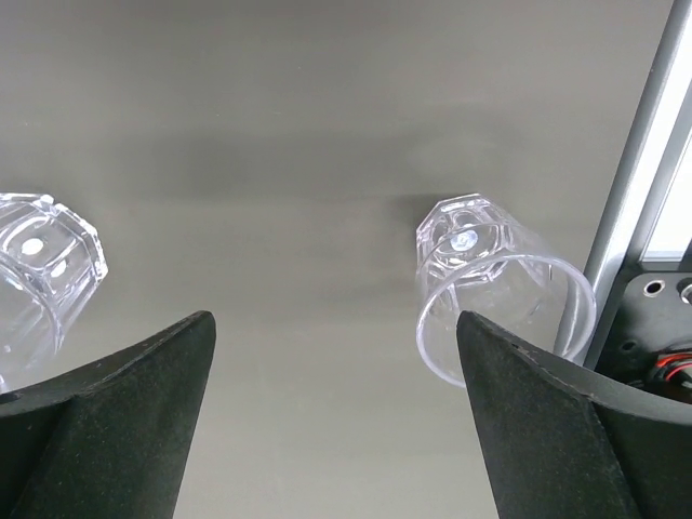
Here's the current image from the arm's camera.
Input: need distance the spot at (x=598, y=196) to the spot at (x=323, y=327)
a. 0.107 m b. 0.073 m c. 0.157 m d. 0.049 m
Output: c.
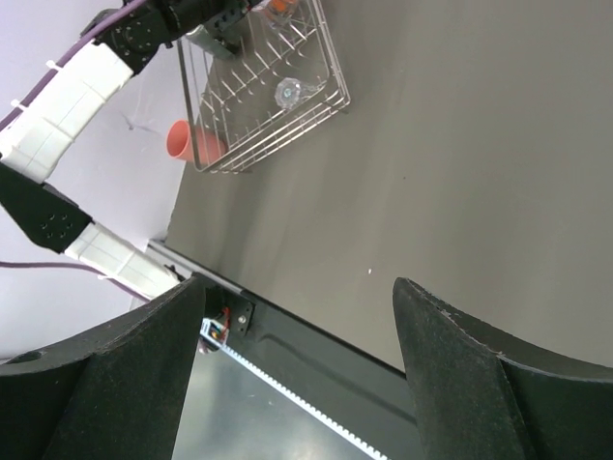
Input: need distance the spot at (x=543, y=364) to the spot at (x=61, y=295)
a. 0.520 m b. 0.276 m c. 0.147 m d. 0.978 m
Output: d.
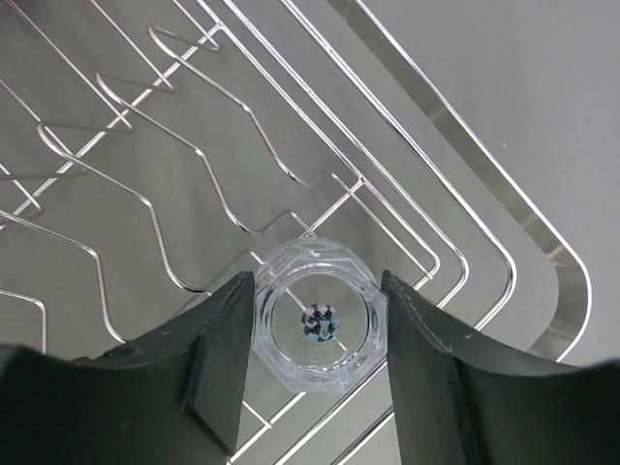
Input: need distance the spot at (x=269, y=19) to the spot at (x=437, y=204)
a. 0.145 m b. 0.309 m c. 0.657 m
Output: a.
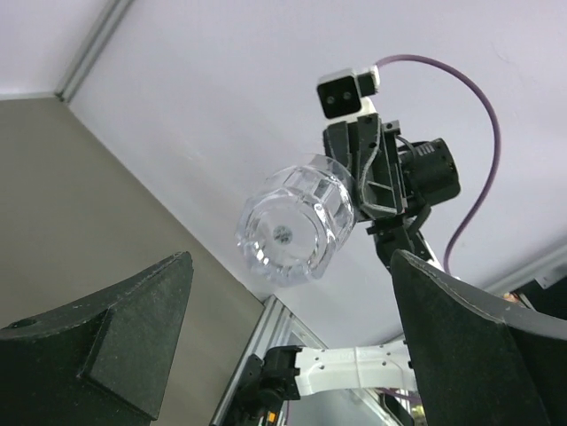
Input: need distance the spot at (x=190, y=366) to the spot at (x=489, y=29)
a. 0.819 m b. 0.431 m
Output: a.
